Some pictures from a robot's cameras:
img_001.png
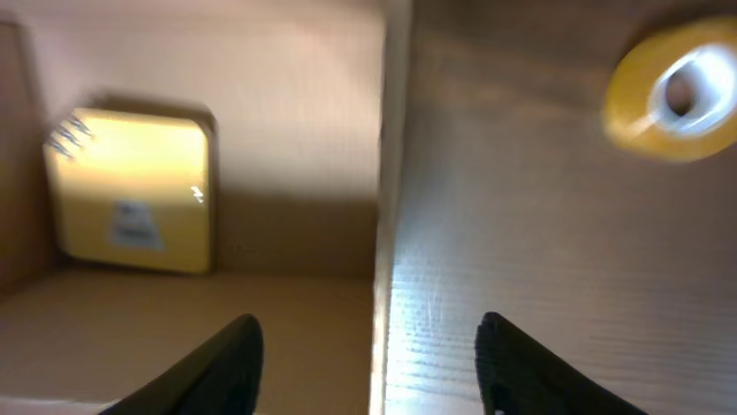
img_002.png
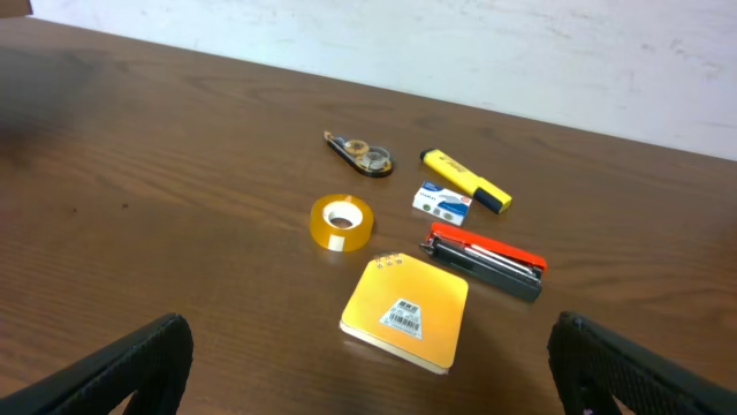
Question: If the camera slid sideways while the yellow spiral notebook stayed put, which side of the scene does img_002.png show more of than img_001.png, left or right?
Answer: left

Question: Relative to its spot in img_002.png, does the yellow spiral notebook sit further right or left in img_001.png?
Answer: left

